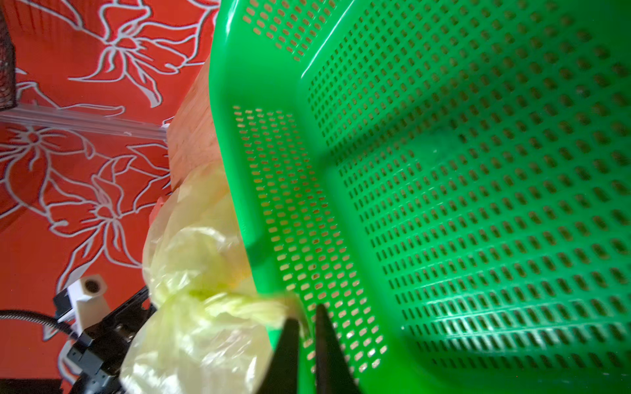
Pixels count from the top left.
Query: What is the distance between the camera and the green perforated basket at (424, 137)? A rough figure will do.
Result: Close to 172 mm.
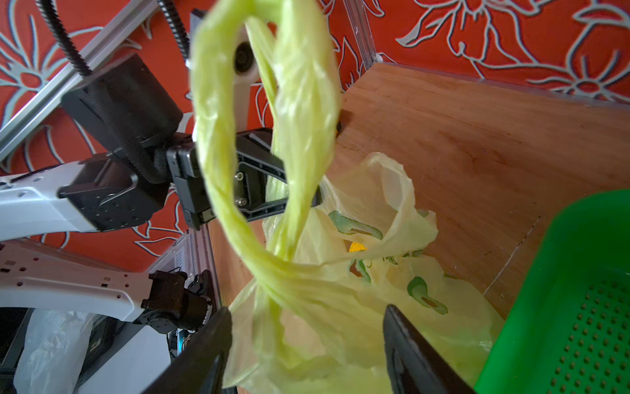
Query: What is the distance between the camera and the green perforated basket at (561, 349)? A rough figure will do.
Result: Close to 230 mm.
